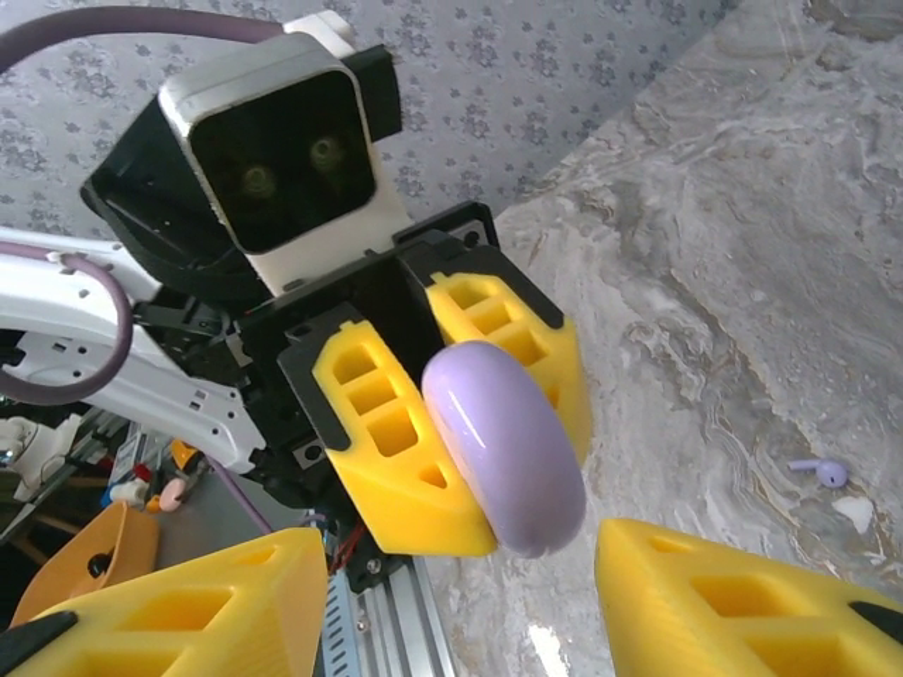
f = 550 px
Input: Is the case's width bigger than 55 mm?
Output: no
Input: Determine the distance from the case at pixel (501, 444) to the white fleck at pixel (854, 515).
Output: 327 mm
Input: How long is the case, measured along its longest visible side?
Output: 46 mm
